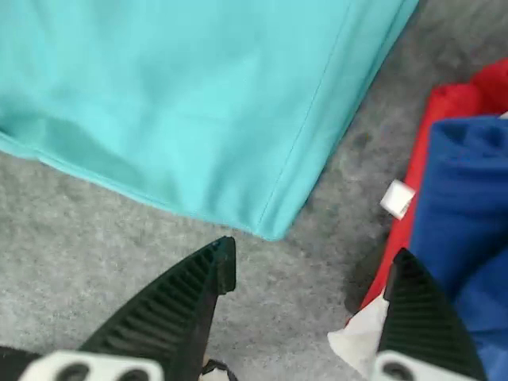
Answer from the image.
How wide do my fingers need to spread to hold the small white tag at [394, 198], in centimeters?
1.3 centimeters.
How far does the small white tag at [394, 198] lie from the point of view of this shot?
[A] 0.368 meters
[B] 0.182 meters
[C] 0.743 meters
B
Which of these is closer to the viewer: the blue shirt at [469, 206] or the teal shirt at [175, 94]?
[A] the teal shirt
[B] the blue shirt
B
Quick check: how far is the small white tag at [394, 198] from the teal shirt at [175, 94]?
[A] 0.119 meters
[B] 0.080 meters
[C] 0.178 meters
A
